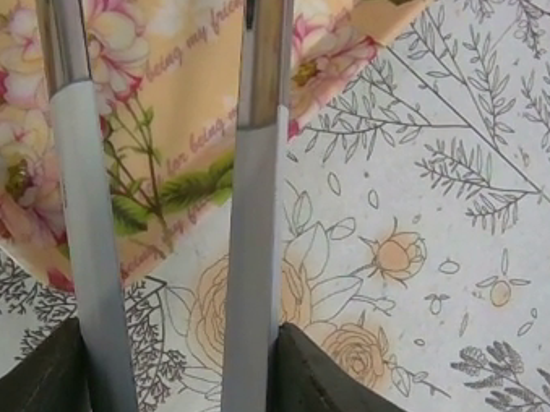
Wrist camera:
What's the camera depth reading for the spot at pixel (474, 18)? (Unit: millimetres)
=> 244 millimeters
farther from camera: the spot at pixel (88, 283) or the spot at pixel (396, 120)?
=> the spot at pixel (396, 120)
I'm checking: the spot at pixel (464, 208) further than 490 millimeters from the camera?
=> no
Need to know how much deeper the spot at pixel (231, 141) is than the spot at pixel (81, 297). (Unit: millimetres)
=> 71 millimeters
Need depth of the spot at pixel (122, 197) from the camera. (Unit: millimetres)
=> 189 millimeters
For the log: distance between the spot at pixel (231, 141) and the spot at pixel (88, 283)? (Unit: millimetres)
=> 81 millimeters
